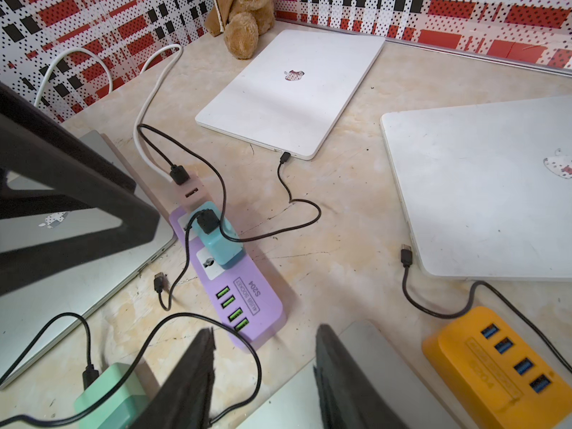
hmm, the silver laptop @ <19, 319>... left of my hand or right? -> Left.
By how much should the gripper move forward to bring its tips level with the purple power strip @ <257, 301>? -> About 8.6 cm.
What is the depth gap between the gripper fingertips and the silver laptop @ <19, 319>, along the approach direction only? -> About 11.6 cm.
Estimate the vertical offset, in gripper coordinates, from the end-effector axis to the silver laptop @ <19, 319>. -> 12.3 cm down.
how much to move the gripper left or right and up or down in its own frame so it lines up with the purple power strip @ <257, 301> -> 0.4 cm left and 6.6 cm down.
